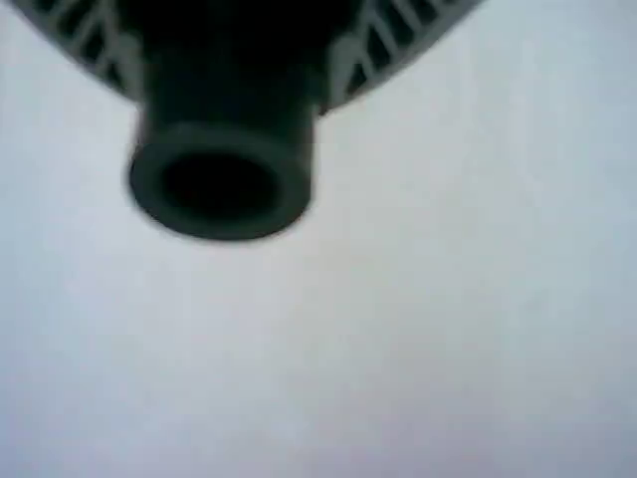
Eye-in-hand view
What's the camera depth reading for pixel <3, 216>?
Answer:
28.8 centimeters
